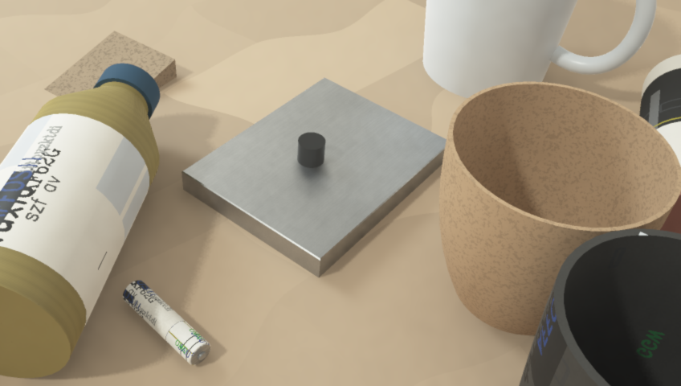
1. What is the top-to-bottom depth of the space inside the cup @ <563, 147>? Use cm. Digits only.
7
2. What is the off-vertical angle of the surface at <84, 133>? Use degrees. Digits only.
74
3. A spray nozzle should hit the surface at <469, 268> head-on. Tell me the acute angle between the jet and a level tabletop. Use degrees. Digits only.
10
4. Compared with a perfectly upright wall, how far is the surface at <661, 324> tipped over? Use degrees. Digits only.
3
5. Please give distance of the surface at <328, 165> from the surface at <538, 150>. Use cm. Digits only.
10
